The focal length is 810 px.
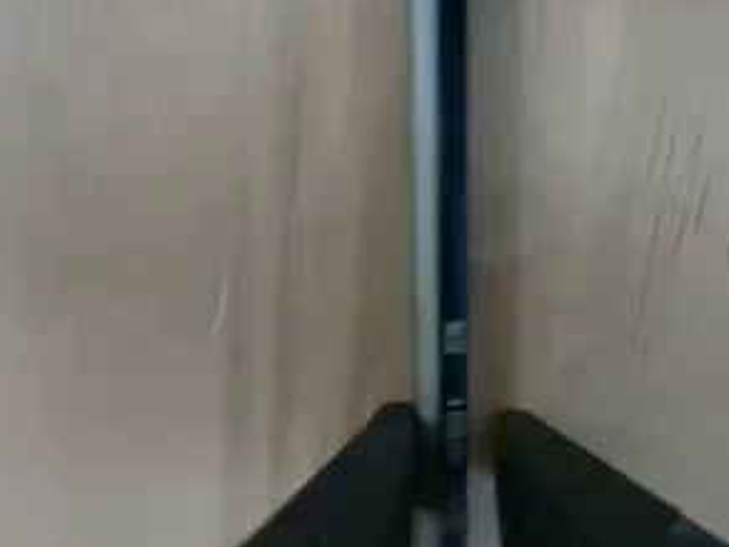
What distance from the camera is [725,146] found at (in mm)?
92

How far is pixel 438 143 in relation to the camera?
87mm

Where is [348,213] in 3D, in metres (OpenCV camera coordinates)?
(-0.002, -0.007, 0.090)

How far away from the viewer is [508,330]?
95mm

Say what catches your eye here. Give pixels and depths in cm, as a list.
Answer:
- slim dark pen (448, 153): 8.7 cm

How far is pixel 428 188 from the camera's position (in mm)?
88

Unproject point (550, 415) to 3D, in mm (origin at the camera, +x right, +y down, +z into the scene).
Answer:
(23, 18, 99)

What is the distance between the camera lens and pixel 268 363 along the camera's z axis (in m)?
0.094

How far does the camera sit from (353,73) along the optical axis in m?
0.086

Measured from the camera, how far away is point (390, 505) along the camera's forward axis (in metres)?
0.075

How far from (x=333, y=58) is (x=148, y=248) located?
2.9 centimetres

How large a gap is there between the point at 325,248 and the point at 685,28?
0.152ft

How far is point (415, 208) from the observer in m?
0.089

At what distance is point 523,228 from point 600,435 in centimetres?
3.0

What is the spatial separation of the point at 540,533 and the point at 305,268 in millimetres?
38
